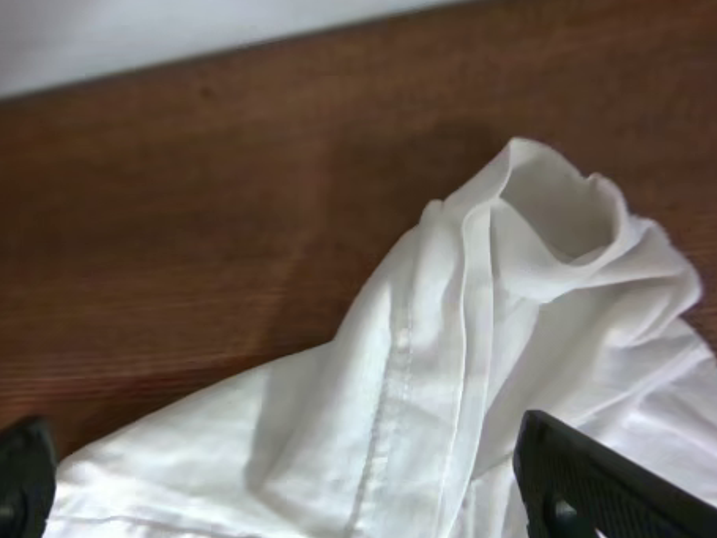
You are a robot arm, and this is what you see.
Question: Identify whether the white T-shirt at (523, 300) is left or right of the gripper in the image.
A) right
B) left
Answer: A)

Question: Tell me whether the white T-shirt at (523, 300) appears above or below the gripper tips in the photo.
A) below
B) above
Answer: B)

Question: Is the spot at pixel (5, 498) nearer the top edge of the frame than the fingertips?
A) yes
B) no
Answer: B)

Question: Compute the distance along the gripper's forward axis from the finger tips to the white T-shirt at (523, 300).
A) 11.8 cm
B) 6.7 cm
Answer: B)

